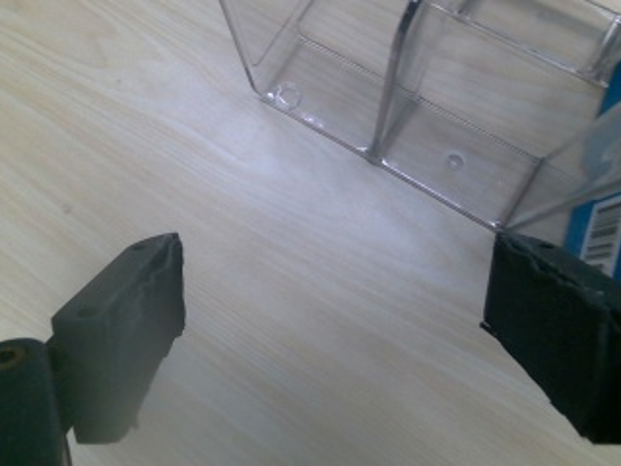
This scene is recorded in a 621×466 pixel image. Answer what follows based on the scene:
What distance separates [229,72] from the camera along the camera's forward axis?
9.93 inches

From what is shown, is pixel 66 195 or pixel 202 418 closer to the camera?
pixel 202 418

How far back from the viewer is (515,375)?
8.39 inches

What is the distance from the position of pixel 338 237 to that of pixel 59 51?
21.7 centimetres

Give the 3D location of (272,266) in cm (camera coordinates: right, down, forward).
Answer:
(-2.1, 1.9, 23.2)

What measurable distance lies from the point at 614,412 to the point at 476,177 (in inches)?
6.95

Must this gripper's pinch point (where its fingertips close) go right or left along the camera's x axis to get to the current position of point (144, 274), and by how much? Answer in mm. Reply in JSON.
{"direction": "left", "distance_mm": 36}

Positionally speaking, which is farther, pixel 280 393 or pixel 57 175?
pixel 57 175

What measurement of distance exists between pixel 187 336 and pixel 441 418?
13.9 cm

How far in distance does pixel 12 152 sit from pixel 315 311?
0.213 m

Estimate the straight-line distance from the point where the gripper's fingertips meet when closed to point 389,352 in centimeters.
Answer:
12.5

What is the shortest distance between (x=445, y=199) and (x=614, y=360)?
0.169m

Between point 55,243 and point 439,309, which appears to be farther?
point 55,243

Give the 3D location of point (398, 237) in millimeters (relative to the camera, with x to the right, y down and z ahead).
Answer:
(47, 3, 228)

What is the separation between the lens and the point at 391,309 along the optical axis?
0.223 m

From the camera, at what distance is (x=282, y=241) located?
23.3cm

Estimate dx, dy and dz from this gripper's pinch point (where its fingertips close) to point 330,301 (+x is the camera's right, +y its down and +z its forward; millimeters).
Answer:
(5, 30, 113)

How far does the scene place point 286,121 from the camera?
0.244 m

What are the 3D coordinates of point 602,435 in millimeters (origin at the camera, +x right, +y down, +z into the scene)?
(47, 33, 69)

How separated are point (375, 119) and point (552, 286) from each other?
0.180 m

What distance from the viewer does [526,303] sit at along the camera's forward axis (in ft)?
0.274

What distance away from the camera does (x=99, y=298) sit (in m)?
0.067

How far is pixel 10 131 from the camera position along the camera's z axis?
0.260 m

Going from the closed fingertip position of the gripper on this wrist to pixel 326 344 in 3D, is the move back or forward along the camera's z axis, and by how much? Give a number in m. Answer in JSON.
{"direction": "forward", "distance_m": 0.110}

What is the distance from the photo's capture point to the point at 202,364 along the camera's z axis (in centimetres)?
22.7
